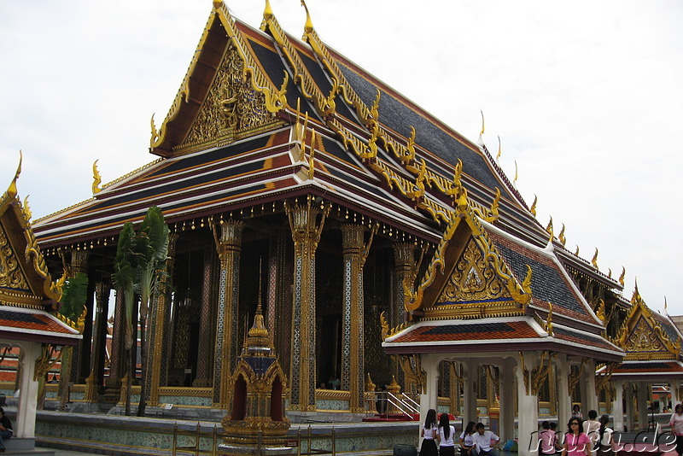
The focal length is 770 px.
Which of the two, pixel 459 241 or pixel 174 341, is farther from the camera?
pixel 174 341

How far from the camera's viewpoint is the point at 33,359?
11.4 metres

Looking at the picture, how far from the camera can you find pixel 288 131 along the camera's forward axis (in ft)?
60.6

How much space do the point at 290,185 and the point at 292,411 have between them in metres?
4.39

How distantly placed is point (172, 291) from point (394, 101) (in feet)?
39.8

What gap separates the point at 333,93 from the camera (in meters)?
20.1

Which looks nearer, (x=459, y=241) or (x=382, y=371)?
(x=459, y=241)

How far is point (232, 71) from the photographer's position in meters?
20.4

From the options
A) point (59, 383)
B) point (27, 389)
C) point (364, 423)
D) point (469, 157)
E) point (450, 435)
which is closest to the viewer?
point (450, 435)

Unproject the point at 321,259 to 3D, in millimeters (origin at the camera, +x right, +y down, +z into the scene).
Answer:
(-532, 826, 20469)

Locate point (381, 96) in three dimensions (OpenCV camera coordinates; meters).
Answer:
(1.35, -4.46, 26.30)

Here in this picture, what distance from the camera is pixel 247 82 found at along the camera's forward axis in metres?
19.8

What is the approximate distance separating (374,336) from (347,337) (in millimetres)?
3633

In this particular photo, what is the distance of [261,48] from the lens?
2130 centimetres

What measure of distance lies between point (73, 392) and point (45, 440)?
18.5 ft

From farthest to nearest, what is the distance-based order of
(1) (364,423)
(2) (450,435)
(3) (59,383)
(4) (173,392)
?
(3) (59,383) → (4) (173,392) → (1) (364,423) → (2) (450,435)

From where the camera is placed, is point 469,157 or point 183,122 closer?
point 183,122

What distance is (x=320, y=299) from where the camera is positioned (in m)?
20.4

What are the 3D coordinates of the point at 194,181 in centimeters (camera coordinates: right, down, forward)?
(-356, -113, 1867)

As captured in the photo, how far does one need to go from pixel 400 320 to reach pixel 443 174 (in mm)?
7289

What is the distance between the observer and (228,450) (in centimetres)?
1044

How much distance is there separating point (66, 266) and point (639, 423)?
53.1ft

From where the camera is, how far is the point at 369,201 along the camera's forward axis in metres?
16.8
